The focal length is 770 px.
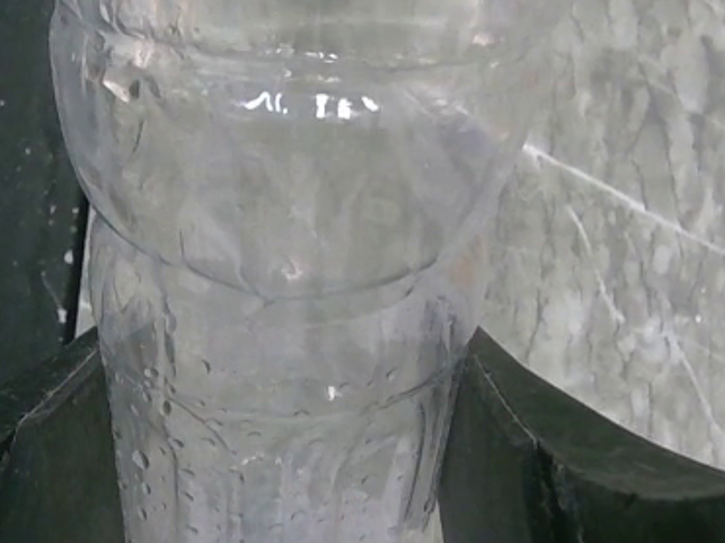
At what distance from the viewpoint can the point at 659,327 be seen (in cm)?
28.4

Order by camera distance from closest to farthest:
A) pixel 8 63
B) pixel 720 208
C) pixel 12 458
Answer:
pixel 12 458
pixel 8 63
pixel 720 208

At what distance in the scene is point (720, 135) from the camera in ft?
0.918

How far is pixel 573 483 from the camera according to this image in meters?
0.071

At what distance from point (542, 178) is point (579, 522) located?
0.225 meters

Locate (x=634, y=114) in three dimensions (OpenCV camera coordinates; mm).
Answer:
(97, -56, 277)

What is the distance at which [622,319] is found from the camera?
28.3cm

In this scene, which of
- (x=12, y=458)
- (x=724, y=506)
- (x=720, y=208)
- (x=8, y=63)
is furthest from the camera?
(x=720, y=208)

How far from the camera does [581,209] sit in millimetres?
278

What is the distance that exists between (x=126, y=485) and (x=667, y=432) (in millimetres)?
225

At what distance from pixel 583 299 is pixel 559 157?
0.170ft

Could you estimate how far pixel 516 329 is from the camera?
280mm

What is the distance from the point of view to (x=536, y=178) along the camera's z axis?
0.905 ft

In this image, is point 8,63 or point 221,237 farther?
point 8,63

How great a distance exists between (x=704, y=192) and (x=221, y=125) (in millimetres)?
232

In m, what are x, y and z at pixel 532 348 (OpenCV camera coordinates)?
(0.060, 0.027, 0.281)

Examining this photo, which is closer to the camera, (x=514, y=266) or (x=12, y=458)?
(x=12, y=458)

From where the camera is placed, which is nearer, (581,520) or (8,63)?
(581,520)

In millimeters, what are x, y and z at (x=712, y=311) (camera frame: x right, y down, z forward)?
(126, 14, 285)

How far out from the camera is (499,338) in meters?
0.280

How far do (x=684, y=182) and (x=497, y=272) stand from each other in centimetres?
7.5

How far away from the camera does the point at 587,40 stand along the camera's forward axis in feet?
0.896

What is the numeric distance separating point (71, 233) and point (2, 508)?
0.664 feet
